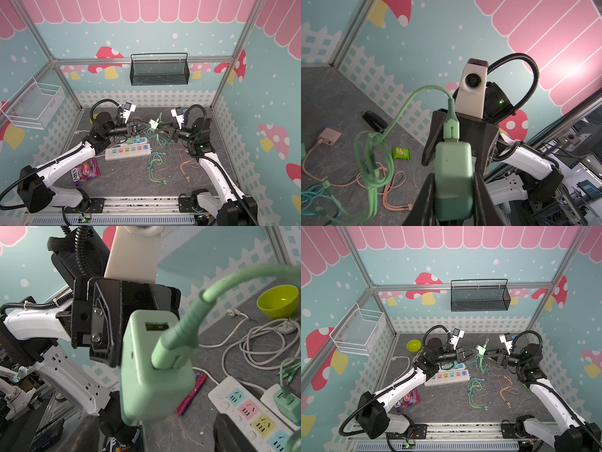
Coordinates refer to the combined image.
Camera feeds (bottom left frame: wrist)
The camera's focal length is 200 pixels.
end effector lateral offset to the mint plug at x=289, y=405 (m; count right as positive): 0.222
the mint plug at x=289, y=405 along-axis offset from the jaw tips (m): 0.185
